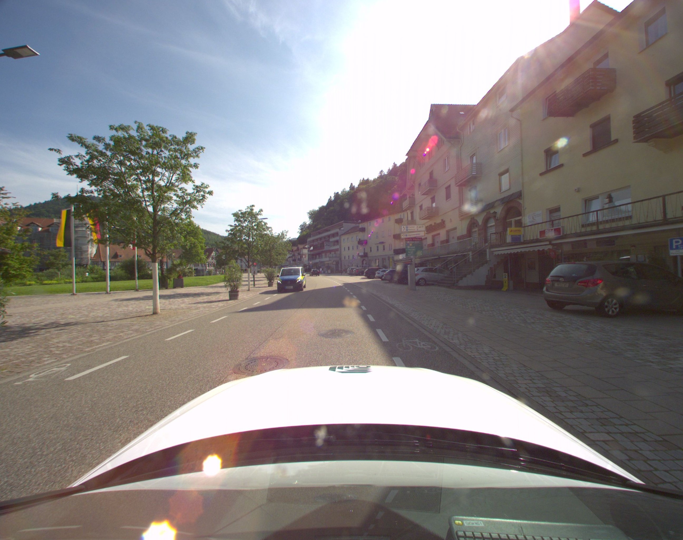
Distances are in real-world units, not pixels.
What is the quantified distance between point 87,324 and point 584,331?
1388 cm

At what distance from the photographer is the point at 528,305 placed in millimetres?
9421

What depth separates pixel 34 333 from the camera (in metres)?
7.02

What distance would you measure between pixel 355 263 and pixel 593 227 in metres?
67.0

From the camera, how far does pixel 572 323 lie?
21.0 feet

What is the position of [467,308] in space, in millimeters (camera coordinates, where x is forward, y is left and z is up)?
(9154, -4358, -1431)

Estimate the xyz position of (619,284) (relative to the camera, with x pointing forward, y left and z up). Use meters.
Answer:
(7.06, -7.54, -0.43)

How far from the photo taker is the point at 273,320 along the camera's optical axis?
7.95 m

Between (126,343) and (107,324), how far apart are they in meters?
3.19

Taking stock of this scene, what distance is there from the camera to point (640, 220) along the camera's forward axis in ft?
36.8

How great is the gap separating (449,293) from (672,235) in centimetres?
849

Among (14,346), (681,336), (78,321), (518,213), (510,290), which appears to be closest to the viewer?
(681,336)

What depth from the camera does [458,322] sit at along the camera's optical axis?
7.09 metres

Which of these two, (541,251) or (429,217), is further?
(429,217)

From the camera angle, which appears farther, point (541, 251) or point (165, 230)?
point (541, 251)

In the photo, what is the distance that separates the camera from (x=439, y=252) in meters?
25.8

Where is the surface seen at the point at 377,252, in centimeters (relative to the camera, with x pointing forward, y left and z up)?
(7068, -879, 420)

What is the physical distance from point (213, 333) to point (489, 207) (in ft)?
73.5

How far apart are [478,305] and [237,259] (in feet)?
58.5

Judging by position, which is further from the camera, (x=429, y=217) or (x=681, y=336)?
(x=429, y=217)

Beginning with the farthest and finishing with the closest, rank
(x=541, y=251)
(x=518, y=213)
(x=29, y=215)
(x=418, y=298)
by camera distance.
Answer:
1. (x=29, y=215)
2. (x=518, y=213)
3. (x=541, y=251)
4. (x=418, y=298)

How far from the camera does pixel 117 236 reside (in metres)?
9.54

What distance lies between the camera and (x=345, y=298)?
13.5 m
